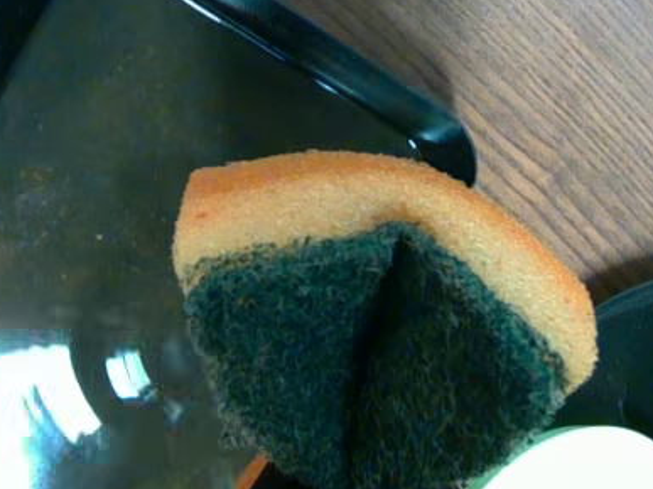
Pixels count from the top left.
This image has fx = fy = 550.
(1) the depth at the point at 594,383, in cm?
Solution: 30.9 cm
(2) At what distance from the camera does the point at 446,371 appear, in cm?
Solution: 6.6 cm
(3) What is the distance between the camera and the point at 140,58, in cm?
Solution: 22.5 cm
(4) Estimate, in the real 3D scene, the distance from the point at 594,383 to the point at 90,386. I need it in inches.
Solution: 10.4 in
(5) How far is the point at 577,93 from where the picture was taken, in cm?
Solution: 29.3 cm
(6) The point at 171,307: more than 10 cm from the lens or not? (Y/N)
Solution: Y
